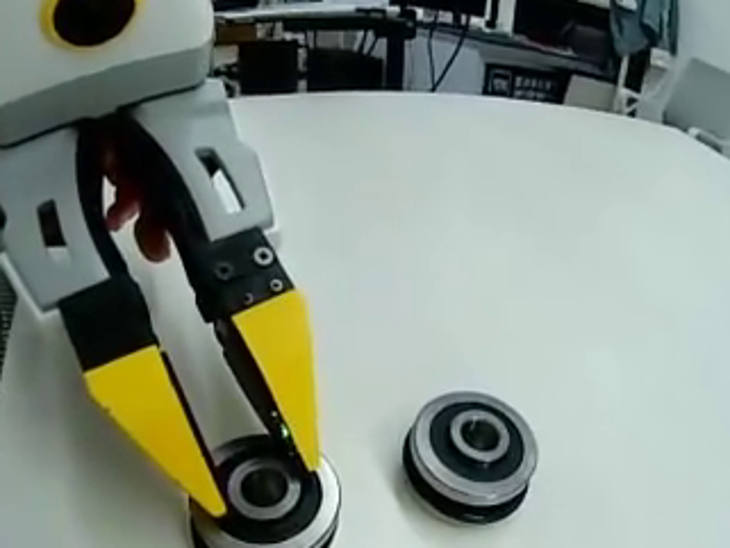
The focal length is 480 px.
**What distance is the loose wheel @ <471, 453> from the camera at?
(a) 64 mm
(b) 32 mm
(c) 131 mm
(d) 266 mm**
c

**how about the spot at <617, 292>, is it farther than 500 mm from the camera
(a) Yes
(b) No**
b

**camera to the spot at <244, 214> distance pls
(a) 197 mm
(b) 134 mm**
b

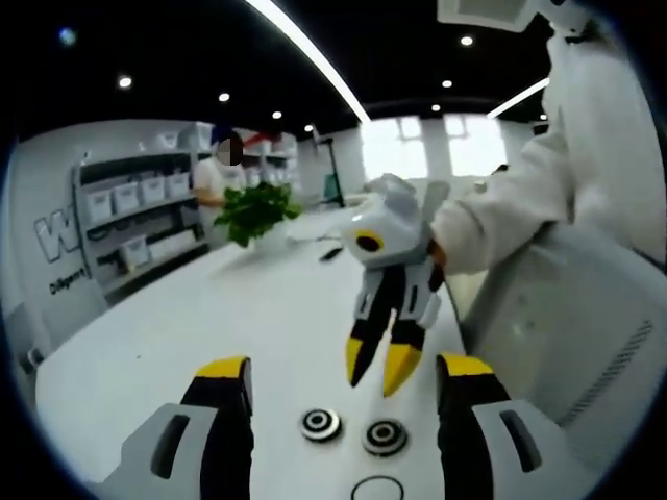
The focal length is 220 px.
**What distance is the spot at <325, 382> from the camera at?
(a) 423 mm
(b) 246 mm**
b

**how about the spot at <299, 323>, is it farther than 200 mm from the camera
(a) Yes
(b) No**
a

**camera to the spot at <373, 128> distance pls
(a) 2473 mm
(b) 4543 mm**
b

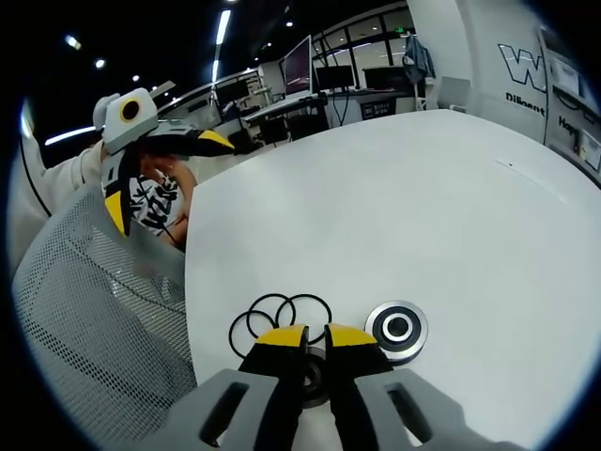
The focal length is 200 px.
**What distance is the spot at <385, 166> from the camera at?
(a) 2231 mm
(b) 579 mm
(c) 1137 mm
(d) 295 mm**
d

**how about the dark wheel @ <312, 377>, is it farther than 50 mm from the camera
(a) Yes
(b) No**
a

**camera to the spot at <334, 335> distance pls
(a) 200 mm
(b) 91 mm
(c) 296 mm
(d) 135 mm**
b

